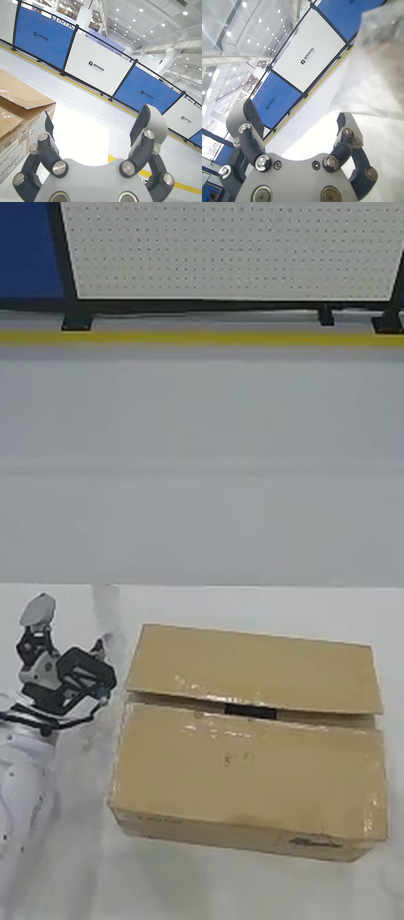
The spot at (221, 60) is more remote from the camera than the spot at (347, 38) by 3.79 m.
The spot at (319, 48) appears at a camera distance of 1.91 m.
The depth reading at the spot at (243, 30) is 6.15 m.
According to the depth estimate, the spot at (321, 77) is 2.22 m from the camera.
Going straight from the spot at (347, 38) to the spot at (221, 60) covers 7.69 m.
